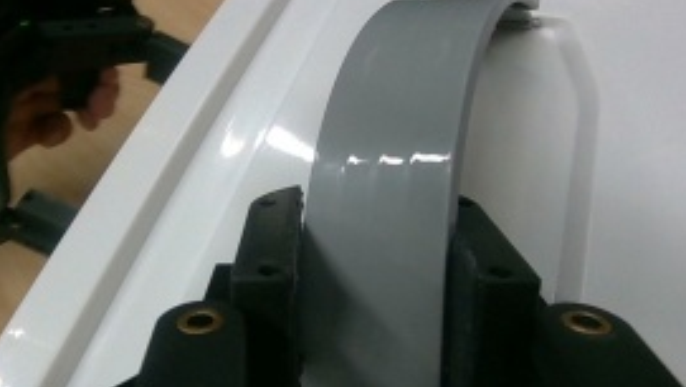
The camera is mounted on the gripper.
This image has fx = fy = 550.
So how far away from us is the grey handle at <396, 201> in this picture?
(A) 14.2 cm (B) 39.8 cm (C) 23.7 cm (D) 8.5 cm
D
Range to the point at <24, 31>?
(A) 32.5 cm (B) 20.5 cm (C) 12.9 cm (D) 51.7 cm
B
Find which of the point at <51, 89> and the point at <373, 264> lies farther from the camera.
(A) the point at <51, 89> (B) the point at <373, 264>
A
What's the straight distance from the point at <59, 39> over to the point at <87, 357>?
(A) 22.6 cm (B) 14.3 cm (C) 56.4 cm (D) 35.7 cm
B
